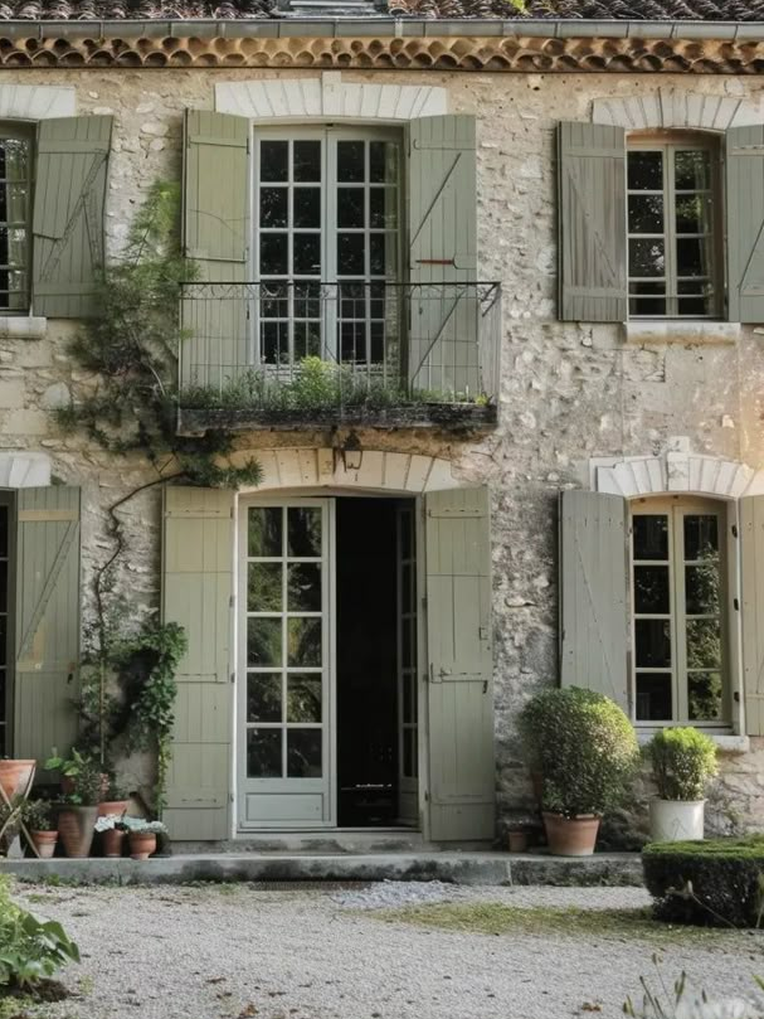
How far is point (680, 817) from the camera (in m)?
10.719
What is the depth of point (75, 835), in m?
10.500
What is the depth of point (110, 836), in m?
10.570
